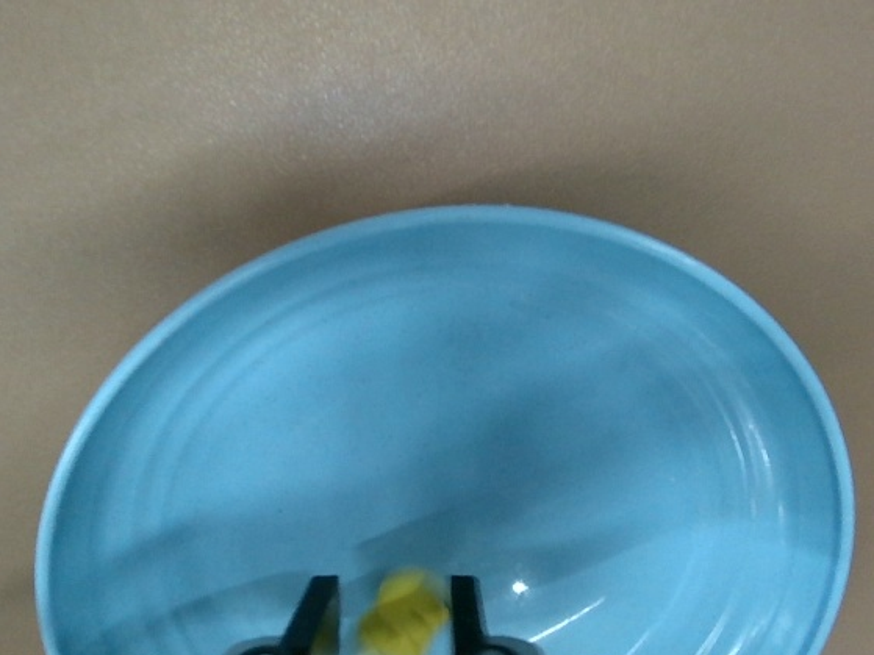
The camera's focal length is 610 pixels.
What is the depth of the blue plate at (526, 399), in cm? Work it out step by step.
True size ≈ 17.7 cm
Edges: (74, 434), (851, 493)
Size in pixels = √((851 − 74)² + (493 − 434)²) = 779 px
Depth = focal length × true size ÷ size in pixels = 610 × 17.7 ÷ 779 = 13.9 cm
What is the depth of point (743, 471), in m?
0.155
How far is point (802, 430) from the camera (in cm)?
14.2
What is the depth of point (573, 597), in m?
0.171
